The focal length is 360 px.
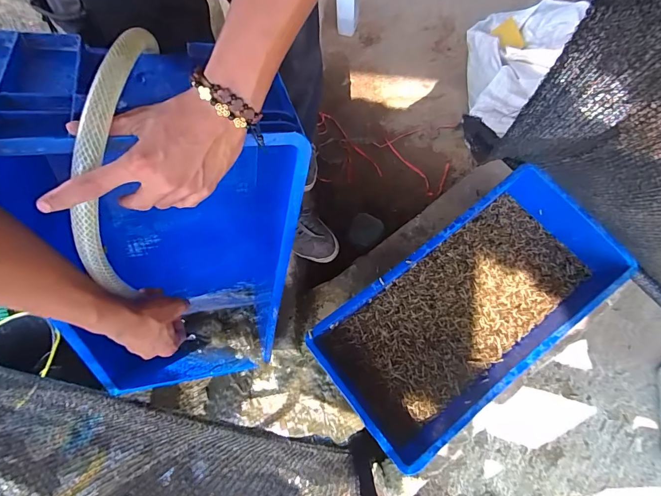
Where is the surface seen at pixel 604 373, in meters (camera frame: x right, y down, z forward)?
(0.807, 0.369, 1.049)

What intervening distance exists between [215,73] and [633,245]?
86.0cm

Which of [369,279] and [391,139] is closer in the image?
[369,279]

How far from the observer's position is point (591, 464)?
0.959 metres

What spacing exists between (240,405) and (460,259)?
2.440ft

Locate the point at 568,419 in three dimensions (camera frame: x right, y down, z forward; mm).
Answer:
(664, 476, 999)

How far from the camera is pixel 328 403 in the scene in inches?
41.43

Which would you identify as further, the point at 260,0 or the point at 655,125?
the point at 655,125

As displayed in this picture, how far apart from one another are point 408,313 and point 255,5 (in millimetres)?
749

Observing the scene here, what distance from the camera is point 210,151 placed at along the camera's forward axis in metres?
0.322

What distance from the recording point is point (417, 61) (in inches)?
55.70

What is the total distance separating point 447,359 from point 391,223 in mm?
468

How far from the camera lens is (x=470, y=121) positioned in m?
0.973

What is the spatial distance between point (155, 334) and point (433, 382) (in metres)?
0.624

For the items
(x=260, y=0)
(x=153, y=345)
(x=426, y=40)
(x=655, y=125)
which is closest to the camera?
(x=260, y=0)

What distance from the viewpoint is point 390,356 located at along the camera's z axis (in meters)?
0.856

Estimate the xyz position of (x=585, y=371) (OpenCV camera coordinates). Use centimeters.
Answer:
(73.4, 35.5, 102.6)

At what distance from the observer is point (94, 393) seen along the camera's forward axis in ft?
2.343

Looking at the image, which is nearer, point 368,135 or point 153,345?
point 153,345

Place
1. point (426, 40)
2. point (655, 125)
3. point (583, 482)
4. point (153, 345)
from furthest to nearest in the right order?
point (426, 40), point (583, 482), point (153, 345), point (655, 125)

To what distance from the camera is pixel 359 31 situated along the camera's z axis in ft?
4.775

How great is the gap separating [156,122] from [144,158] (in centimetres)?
3.4

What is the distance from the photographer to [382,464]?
0.869 metres
